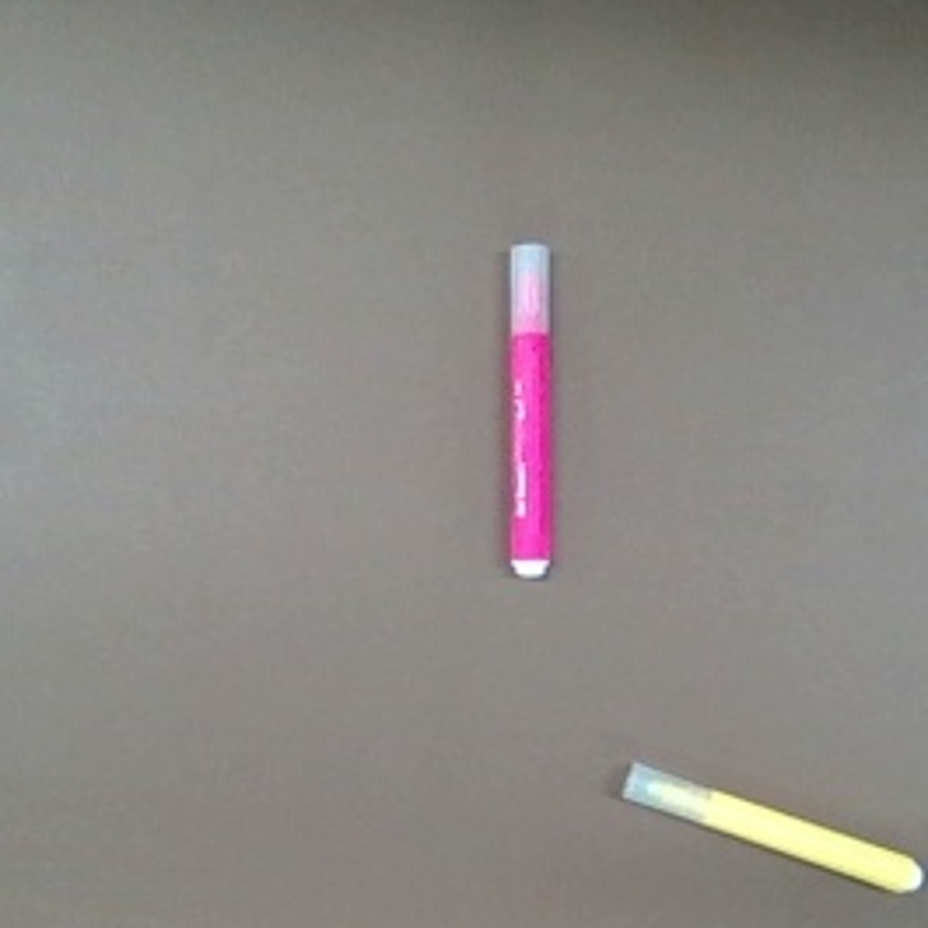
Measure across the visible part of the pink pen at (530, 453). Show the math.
True size ≈ 13.4 cm
Edge pixels: (530, 243), (530, 576)
Size in the image = 576 - 243 = 333 px
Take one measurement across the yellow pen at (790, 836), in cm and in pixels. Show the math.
True size ≈ 13.3 cm
Edge pixels: (625, 781), (924, 881)
Size in the image = √((924 - 625)² + (881 - 781)²) = 315 px
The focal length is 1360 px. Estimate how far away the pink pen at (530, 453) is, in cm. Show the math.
Depth = focal length · true size / size in the image = 1360 · 13.4 / 333 = 54.7 cm
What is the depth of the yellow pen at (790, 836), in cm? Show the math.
Depth = focal length · true size / size in the image = 1360 · 13.3 / 315 = 57.4 cm
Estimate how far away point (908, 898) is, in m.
0.576
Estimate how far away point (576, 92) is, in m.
0.545
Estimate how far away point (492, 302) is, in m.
0.552
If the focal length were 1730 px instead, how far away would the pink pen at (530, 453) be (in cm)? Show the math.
Depth = focal length · true size / size in the image = 1730 · 13.4 / 333 = 69.6 cm
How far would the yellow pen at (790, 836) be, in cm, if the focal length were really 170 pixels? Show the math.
Depth = focal length · true size / size in the image = 170 · 13.3 / 315 = 7.2 cm
